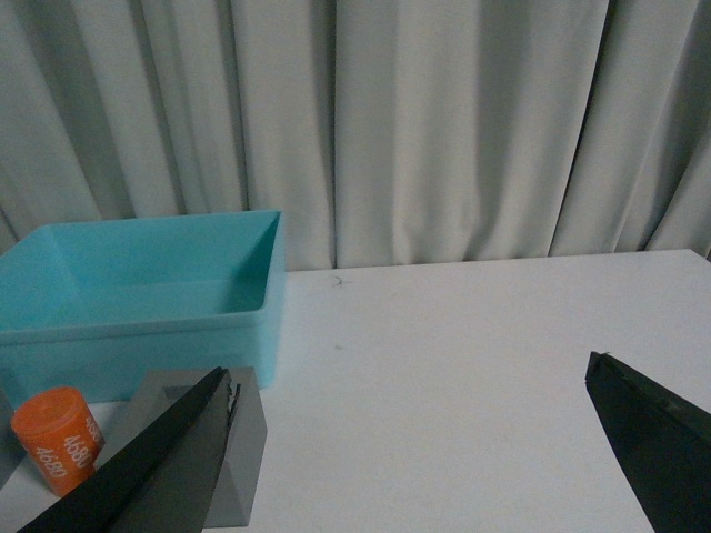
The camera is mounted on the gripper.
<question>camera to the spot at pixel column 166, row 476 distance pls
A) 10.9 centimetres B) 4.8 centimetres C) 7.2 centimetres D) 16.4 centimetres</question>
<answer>C</answer>
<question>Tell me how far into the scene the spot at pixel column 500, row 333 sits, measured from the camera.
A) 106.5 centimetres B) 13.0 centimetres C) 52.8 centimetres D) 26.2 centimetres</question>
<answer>C</answer>
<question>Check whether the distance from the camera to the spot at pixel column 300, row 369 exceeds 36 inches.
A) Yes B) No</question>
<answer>B</answer>
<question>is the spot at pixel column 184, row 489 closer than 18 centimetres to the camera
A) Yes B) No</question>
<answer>A</answer>
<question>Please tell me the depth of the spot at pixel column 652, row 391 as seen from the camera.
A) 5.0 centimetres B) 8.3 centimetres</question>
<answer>B</answer>
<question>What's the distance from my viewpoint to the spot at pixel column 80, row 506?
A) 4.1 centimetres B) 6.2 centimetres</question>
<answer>B</answer>
